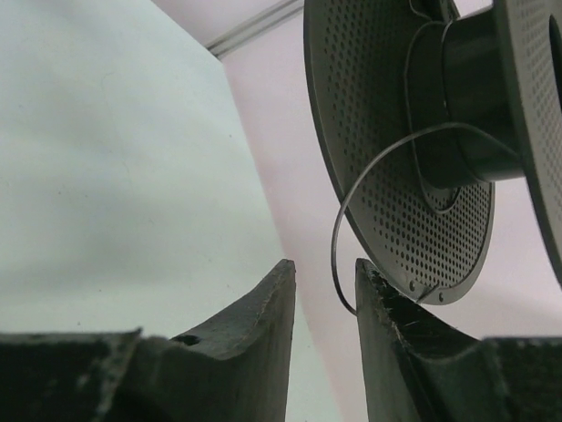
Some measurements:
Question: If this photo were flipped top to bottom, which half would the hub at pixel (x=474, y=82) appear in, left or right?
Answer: right

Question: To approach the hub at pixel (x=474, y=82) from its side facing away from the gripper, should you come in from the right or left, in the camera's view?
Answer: right

